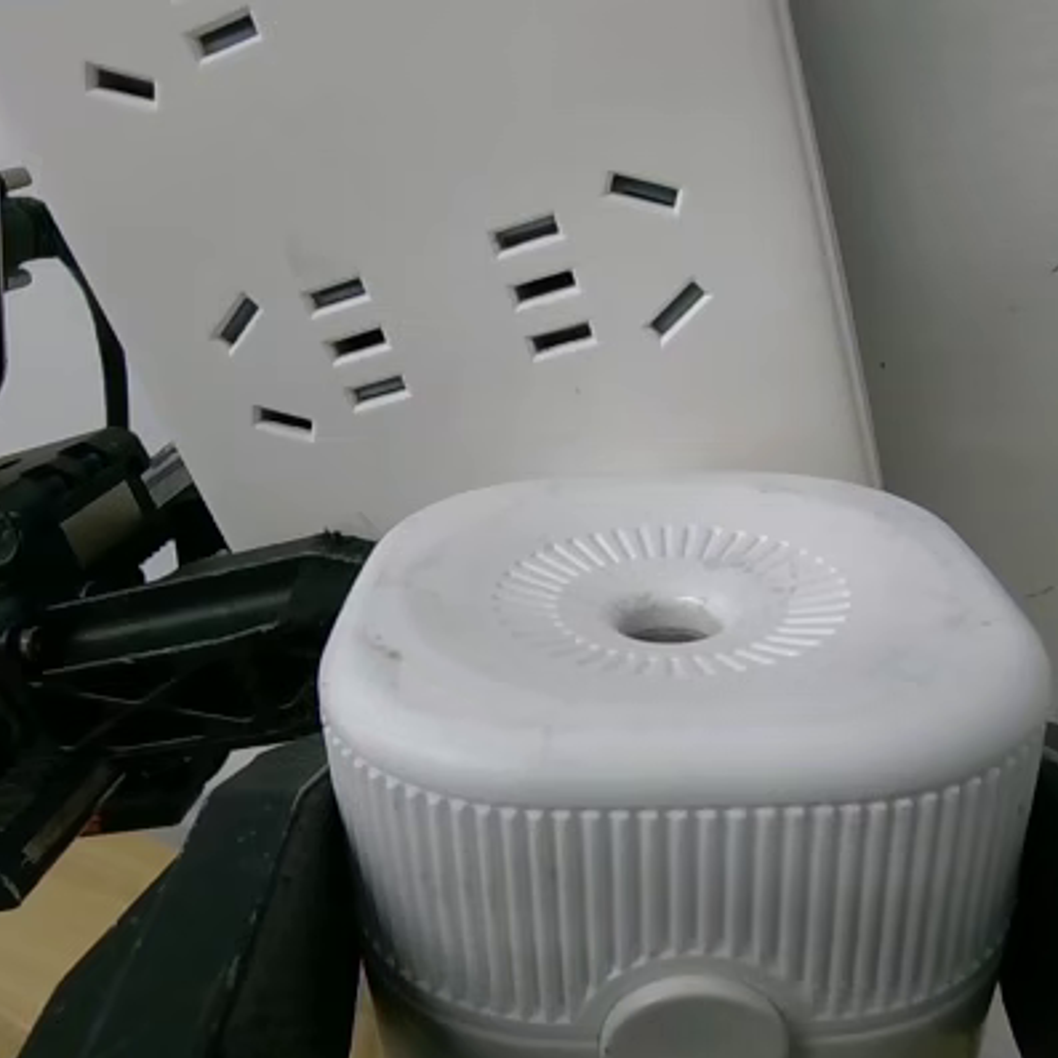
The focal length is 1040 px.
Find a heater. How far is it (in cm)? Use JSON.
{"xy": [683, 774], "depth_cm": 6.5}
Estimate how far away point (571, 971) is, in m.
0.07
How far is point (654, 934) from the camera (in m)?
0.07
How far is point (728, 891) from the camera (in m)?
0.07
